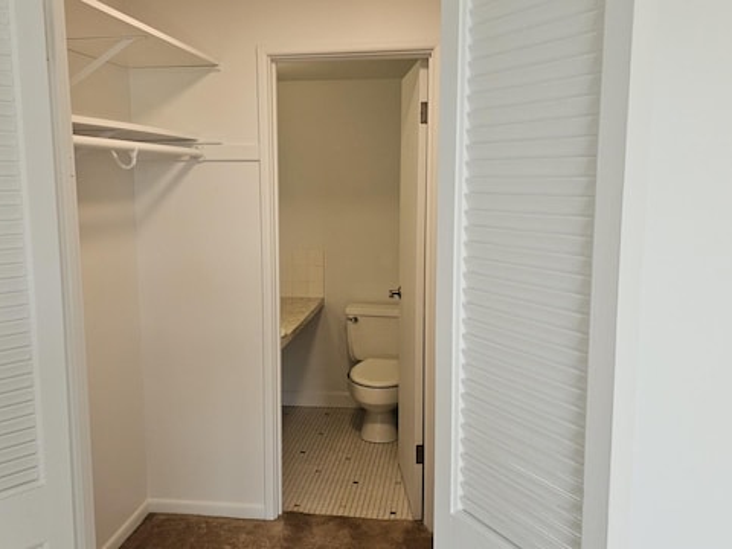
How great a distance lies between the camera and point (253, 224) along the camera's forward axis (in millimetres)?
2969

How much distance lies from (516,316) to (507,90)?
0.39m

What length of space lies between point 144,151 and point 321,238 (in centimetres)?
205

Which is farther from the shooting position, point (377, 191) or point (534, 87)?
point (377, 191)

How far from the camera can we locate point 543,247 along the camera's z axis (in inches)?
44.6

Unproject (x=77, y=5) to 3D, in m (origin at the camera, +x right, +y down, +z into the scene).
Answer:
(-0.83, -0.77, 1.90)

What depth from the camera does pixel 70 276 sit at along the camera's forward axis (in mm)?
1552

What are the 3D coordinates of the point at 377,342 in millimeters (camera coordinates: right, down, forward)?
(72, 439, 4394)

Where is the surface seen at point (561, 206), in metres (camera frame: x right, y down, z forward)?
(0.31, -0.11, 1.09)

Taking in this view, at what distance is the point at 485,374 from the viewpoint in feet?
4.24

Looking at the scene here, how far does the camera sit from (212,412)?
122 inches

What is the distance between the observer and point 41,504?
142 centimetres

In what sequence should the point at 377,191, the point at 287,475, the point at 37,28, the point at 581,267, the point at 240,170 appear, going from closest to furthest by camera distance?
the point at 581,267 → the point at 37,28 → the point at 240,170 → the point at 287,475 → the point at 377,191

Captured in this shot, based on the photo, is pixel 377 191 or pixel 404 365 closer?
pixel 404 365

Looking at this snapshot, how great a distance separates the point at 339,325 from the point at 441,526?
3.28 m

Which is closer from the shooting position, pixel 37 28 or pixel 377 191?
pixel 37 28

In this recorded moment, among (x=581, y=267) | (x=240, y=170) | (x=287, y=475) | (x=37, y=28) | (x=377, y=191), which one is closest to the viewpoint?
(x=581, y=267)

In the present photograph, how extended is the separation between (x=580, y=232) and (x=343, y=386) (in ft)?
12.6

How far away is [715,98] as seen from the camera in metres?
1.08

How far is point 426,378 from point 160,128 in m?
1.58

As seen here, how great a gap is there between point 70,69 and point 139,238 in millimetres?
855

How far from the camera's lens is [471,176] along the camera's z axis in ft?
4.21

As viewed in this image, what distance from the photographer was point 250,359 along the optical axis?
3.05 m
